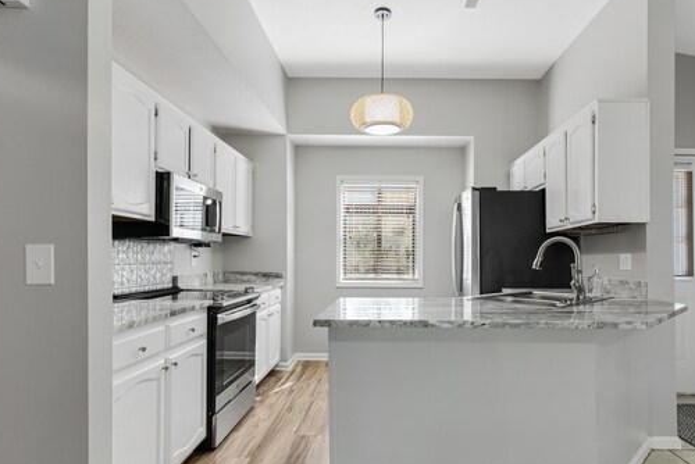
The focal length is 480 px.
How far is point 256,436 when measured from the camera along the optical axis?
3048 mm

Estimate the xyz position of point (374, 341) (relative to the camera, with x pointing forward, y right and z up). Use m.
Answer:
(1.99, 0.12, -0.46)

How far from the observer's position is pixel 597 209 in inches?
108

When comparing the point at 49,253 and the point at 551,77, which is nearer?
the point at 49,253

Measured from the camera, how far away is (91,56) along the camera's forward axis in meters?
1.49

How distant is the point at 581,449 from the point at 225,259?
12.5ft

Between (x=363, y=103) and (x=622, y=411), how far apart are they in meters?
2.42

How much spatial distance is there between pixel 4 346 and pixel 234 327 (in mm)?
1703

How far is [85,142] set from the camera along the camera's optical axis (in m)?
1.47

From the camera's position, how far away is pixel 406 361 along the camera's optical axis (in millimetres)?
1981

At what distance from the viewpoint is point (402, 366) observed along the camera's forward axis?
1.98m

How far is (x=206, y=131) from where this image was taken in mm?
3875

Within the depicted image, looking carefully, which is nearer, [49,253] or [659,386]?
[49,253]

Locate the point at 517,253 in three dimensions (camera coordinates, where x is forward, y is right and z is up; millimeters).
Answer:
(3657, 1328, -168)

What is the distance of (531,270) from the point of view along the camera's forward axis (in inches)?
142

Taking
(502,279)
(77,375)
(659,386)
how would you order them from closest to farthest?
(77,375)
(659,386)
(502,279)

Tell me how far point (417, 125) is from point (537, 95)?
4.19ft

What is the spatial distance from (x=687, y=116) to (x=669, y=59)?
137 centimetres

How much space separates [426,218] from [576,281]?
3035mm

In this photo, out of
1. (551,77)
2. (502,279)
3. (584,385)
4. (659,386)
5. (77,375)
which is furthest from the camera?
(551,77)

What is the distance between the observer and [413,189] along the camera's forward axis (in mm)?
5458

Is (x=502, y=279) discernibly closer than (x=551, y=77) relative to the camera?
Yes

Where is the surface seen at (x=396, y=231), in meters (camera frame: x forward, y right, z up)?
(5.48, 0.57, 0.00)
